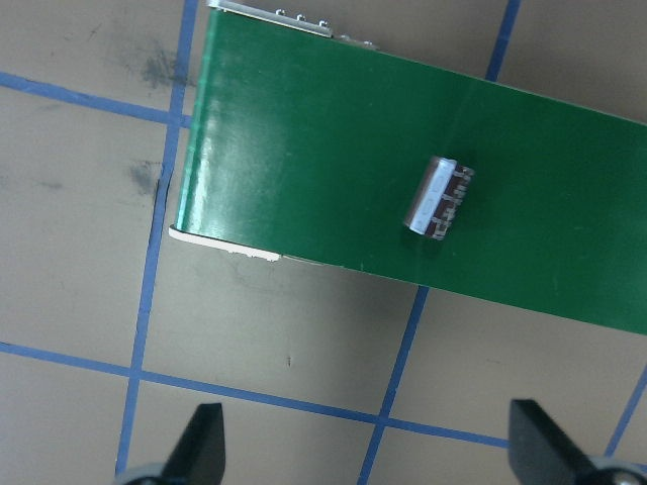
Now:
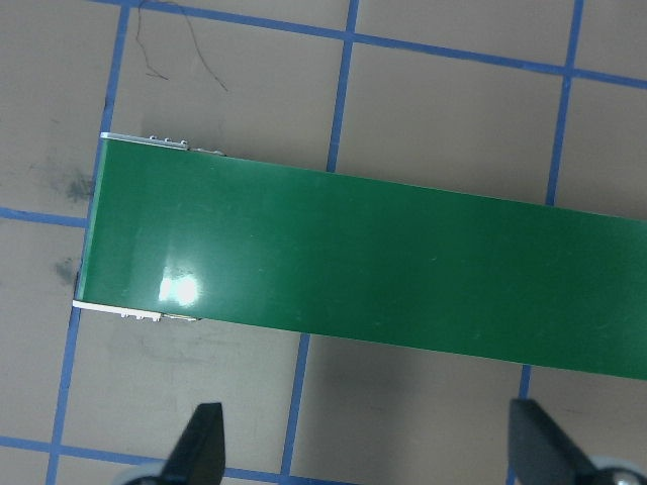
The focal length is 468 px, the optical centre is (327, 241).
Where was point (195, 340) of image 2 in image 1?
[298, 272]
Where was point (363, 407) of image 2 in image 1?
[478, 358]
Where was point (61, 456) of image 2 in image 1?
[141, 381]
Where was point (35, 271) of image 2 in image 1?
[105, 174]
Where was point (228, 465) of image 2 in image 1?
[324, 403]
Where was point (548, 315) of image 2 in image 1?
out of view
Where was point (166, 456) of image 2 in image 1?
[257, 389]
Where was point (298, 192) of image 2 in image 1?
[474, 113]
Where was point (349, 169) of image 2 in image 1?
[515, 76]
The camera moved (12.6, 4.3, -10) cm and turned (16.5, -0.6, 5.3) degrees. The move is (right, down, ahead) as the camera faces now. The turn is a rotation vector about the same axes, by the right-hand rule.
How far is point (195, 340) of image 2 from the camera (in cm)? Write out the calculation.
Same point in image 1: (298, 272)
Lens distortion: small
Corrected for the turn = (298, 272) rotated by (-16.5, 0.6, -5.3) degrees = (311, 416)
Shift in x = 311 - 195 = 116 px
Pixels from centre = 311 - 327 = -16 px
Depth = (focal length * move right - pixels from centre * move ahead) / shift = (468 * 12.6 - (-16) * (-10)) / 116 = (5896.8 - 160) / 116 = 5736.8 / 116 = 49.5 cm
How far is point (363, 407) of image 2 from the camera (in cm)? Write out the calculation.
Same point in image 1: (478, 358)
Lens distortion: small
Corrected for the turn = (478, 358) rotated by (-16.5, 0.6, -5.3) degrees = (520, 500)
Shift in x = 520 - 363 = 157 px
Pixels from centre = 520 - 327 = 193 px
Depth = (focal length * move right - pixels from centre * move ahead) / shift = (468 * 12.6 - 193 * (-10)) / 157 = (5896.8 - (-1930)) / 157 = 7826.8 / 157 = 49.9 cm
